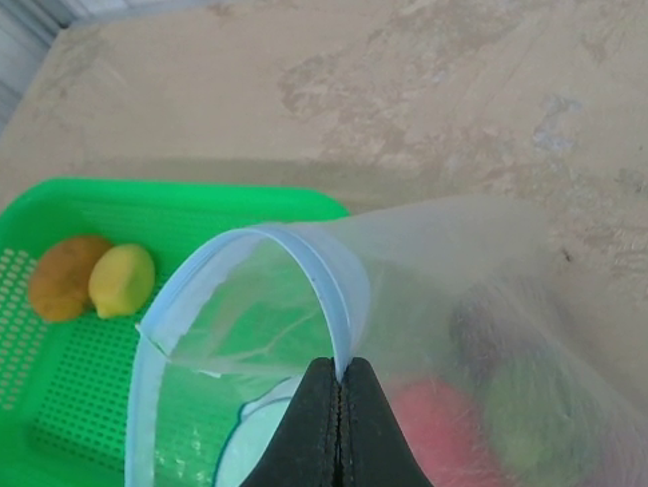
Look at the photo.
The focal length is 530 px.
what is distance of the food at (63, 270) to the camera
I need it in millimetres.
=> 470 millimetres
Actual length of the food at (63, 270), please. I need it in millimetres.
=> 81 millimetres
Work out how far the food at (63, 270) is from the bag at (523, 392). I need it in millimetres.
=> 393 millimetres
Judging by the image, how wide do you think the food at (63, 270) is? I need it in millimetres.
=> 49 millimetres
